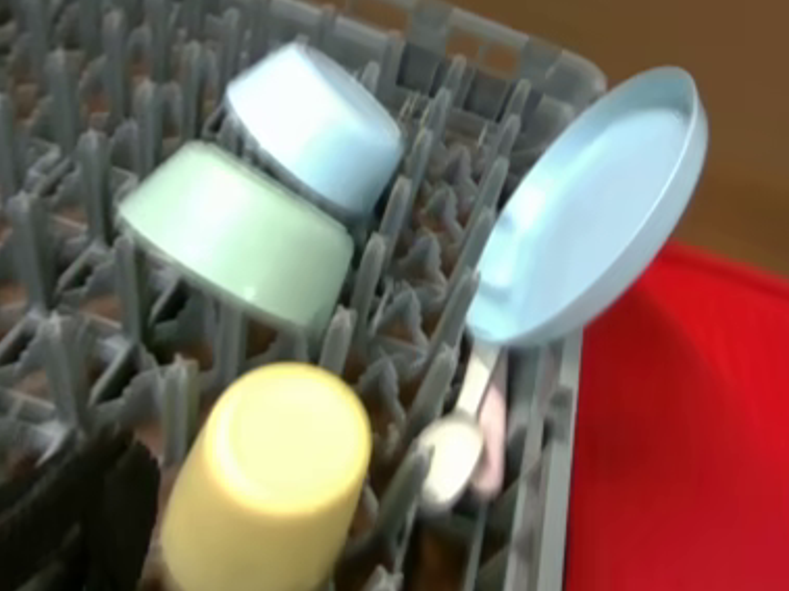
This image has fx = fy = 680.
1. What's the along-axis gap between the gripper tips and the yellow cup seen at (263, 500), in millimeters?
82
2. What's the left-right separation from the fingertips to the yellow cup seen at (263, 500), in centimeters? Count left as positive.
6.8
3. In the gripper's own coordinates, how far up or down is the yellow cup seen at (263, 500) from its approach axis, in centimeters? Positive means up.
-10.1
